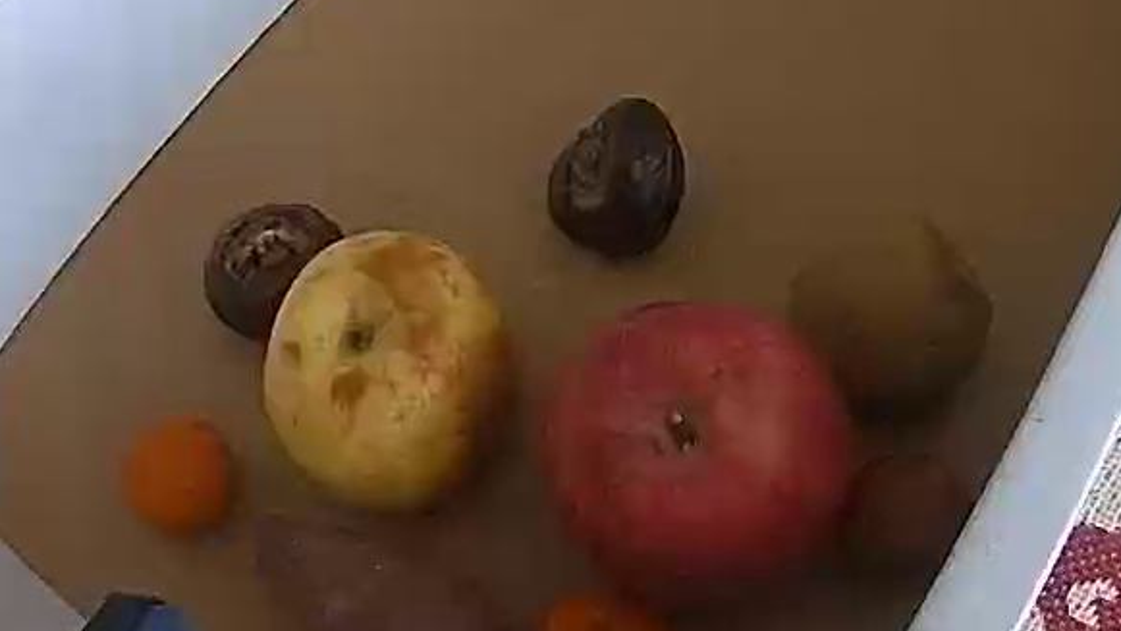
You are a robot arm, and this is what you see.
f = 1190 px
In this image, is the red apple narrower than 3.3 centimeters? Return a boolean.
False
